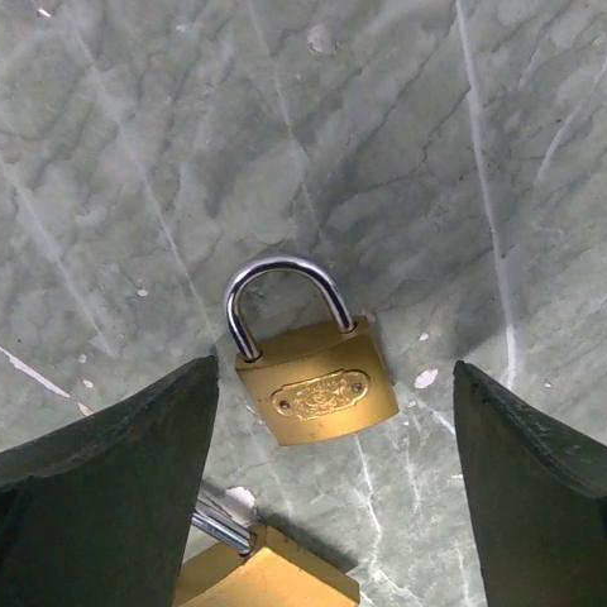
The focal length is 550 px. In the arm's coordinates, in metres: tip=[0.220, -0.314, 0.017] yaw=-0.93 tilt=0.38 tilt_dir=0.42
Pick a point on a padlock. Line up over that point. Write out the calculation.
Padlock: at (315, 376)
Spot straight below the gripper: (334, 370)
Offset right in the image ≈ -0.005 m
Offset up in the image ≈ 0.001 m
Image right, in the arm's axes = (cos(yaw), sin(yaw)) = (cos(-0.93), sin(-0.93)) = (0.598, -0.802)
Image up, in the arm's axes = (-sin(yaw), cos(yaw)) = (0.802, 0.598)
Move = offset right · image right + offset up · image up = -0.005 · (0.598, -0.802) + 0.001 · (0.802, 0.598) = (-0.002, 0.005) m
Goal = tip + move = (0.220, -0.314) + (-0.002, 0.005) = (0.218, -0.309) m
Length of the move = √((-0.002)² + 0.005²) = 0.005 m
Lined up before the move (within 0.02 m)? 0.005 < 0.02, so yes
